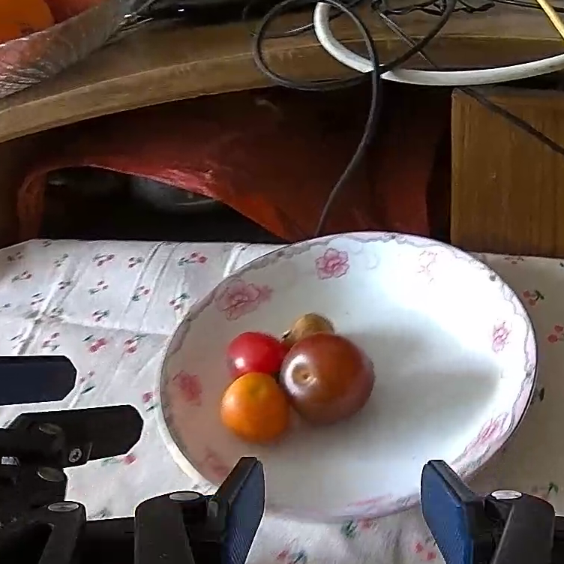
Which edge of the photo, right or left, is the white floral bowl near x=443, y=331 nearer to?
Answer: right
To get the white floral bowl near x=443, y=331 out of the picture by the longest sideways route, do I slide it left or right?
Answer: left
